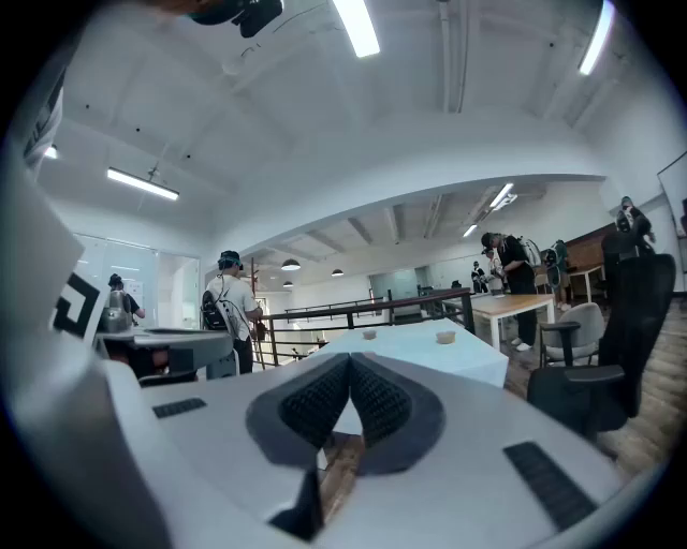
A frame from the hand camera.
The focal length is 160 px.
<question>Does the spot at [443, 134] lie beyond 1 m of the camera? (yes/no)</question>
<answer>Yes.</answer>
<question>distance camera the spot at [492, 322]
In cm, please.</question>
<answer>It's about 118.4 cm away.</answer>
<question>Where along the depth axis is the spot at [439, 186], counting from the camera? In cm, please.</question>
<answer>About 151.8 cm.</answer>
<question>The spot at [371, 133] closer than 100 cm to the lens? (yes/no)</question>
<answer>No.</answer>
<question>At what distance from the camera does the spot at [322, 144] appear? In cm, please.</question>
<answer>That's 212.5 cm.</answer>
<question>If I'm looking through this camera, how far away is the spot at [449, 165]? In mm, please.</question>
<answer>1503 mm.</answer>
